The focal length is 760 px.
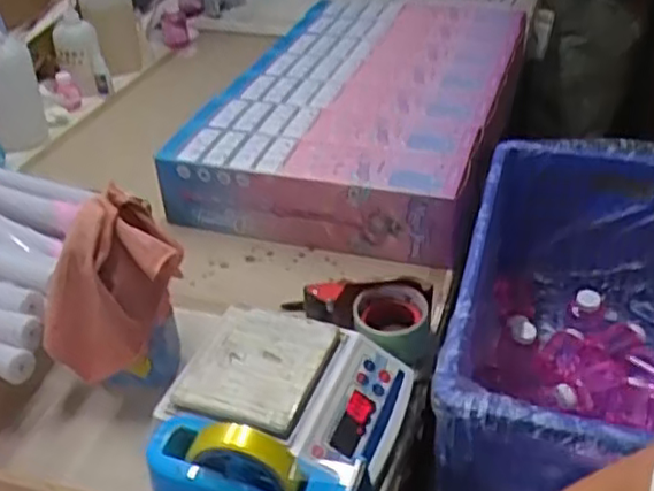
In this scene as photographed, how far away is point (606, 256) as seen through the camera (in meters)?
1.118

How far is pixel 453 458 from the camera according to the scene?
2.249ft

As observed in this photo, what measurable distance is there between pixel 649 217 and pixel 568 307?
6.85 inches

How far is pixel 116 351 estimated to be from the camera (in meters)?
0.767

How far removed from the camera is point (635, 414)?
985 mm

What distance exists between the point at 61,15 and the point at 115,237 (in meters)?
0.871

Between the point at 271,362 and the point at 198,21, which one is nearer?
the point at 271,362

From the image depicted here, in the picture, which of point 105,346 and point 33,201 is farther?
point 33,201

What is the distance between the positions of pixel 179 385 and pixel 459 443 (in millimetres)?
276

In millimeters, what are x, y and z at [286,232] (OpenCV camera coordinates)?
(-56, -18, 1055)

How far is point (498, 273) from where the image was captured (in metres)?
1.173

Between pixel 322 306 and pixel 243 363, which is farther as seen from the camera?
pixel 322 306

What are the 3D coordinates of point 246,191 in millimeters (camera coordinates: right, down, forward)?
(-110, -74, 1033)

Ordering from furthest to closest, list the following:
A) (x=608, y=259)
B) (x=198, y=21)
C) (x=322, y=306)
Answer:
(x=198, y=21)
(x=608, y=259)
(x=322, y=306)

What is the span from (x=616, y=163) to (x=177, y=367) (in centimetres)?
64.7

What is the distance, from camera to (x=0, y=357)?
0.779m

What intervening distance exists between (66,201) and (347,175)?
384 millimetres

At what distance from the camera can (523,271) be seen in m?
1.172

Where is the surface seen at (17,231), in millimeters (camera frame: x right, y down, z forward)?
(-404, -18, 996)

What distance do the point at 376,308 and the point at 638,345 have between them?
0.436m

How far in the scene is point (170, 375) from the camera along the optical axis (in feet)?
2.761

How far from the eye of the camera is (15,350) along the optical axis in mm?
775

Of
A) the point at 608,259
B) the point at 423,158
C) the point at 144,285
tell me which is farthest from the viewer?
the point at 608,259
